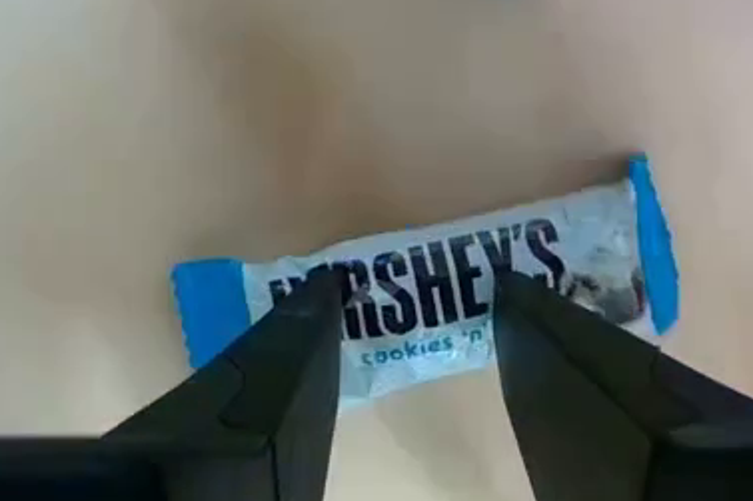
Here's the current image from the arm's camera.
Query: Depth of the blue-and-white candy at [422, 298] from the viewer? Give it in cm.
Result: About 11 centimetres.
